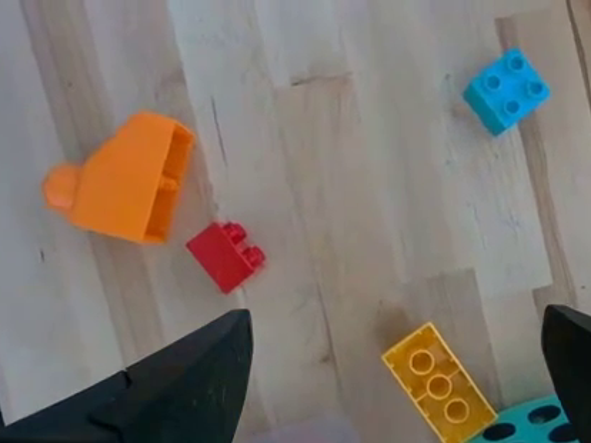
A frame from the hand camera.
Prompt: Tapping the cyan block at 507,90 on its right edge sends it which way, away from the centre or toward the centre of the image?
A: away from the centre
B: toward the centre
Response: B: toward the centre

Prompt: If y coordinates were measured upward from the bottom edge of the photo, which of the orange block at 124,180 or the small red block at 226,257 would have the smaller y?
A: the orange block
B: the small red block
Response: B: the small red block

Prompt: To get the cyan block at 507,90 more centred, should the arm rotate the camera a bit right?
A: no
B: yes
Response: B: yes

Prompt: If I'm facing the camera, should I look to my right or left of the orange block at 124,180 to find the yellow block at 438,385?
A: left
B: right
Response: A: left

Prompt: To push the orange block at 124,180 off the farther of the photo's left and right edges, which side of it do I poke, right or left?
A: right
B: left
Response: B: left

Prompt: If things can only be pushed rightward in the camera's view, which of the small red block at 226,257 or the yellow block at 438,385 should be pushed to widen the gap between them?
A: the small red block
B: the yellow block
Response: B: the yellow block

